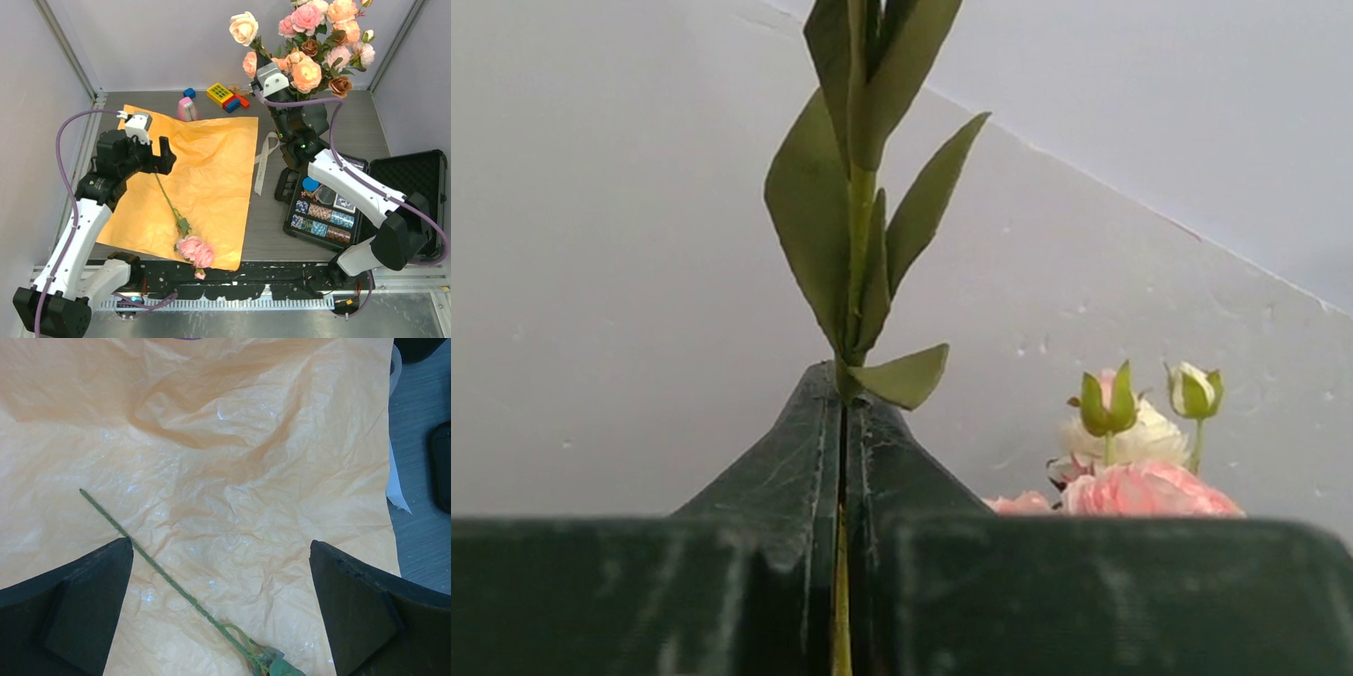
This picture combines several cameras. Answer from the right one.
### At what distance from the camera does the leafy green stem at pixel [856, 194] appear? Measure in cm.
About 11.6 cm.

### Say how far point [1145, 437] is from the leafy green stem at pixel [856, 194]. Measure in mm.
I'd say 294 mm.

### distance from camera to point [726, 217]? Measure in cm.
Its depth is about 52.9 cm.

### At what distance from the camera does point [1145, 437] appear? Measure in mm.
That's 375 mm.

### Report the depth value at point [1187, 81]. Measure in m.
About 0.485 m.

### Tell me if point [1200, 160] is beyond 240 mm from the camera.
Yes

